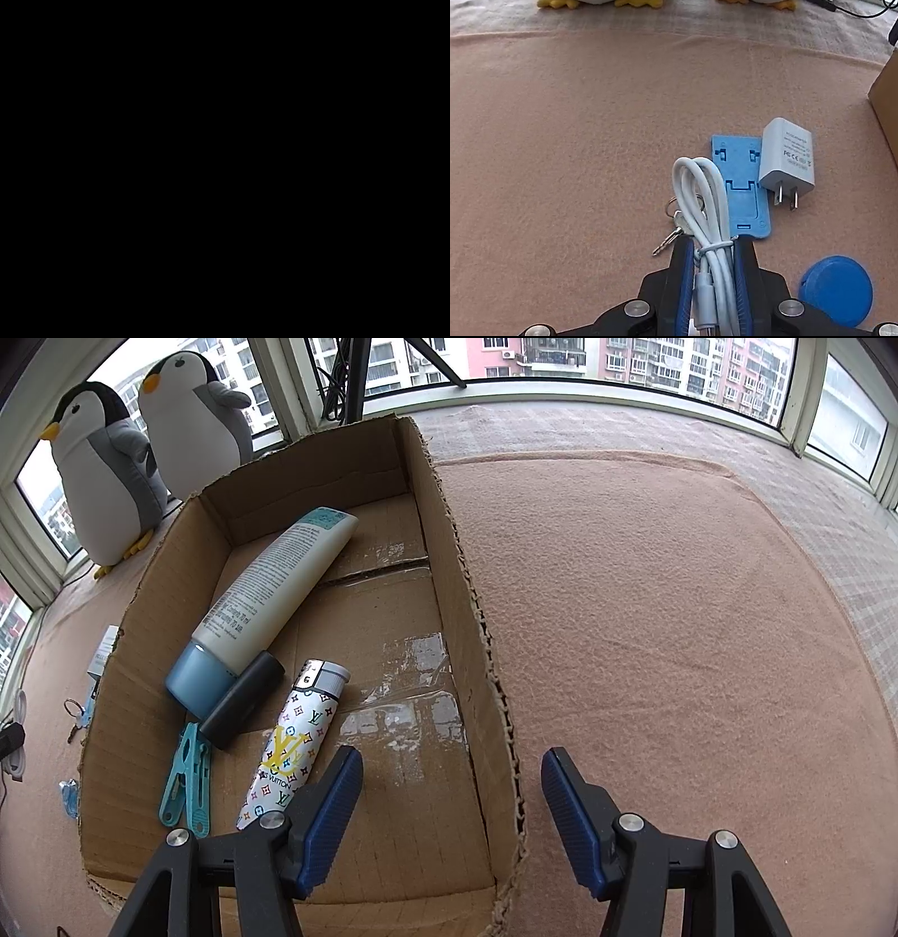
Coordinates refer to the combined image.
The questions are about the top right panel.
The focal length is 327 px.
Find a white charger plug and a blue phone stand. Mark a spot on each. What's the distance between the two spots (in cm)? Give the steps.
White charger plug: pixel (787, 162), depth ≈ 20.3 cm
Blue phone stand: pixel (741, 180), depth ≈ 21.6 cm
Gap across the image ≈ 3.1 cm
Depth gap = 21.6 - 20.3 = 1.3 cm
Distance = √(gap across the image² + depth gap²) = √(3.1² + 1.3²) = 3.4 cm
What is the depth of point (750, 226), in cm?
20.1
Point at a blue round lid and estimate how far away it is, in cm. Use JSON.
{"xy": [837, 289], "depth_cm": 17.5}
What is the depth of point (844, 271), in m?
0.182
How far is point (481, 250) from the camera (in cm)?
16.6
